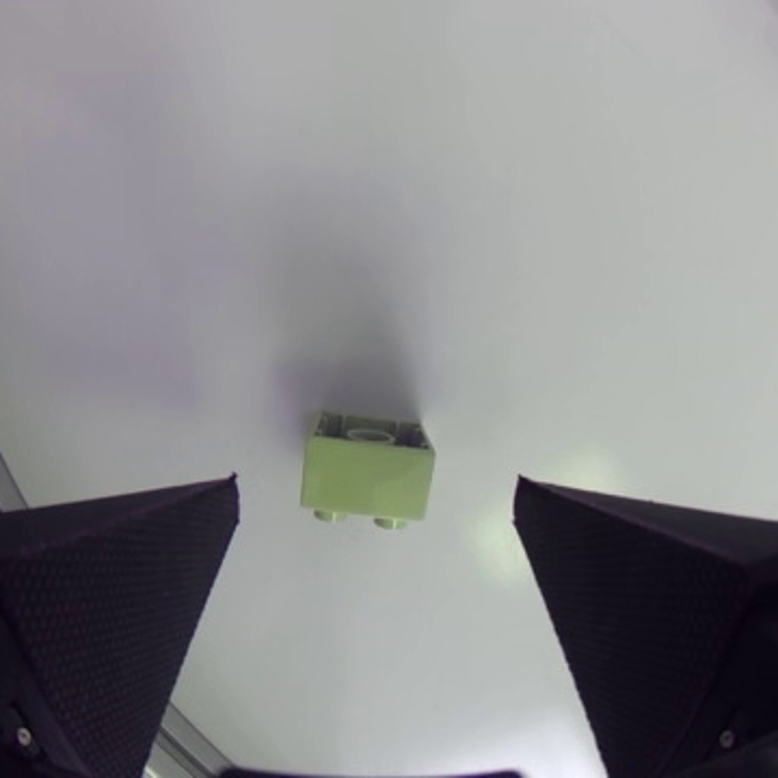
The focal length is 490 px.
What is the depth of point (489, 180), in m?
0.142
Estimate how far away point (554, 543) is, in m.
0.089
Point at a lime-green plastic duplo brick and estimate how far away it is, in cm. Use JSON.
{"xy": [370, 454], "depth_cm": 11.7}
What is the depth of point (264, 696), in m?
0.159
